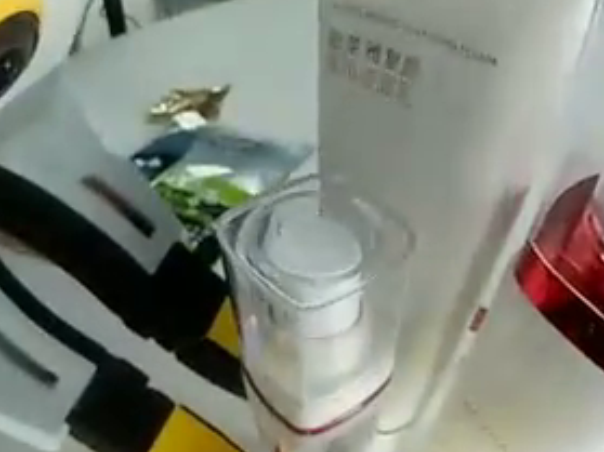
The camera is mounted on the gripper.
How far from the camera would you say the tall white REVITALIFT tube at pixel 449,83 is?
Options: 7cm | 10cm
7cm
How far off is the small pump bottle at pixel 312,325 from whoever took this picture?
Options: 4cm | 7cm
7cm
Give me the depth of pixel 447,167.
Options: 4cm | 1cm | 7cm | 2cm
7cm
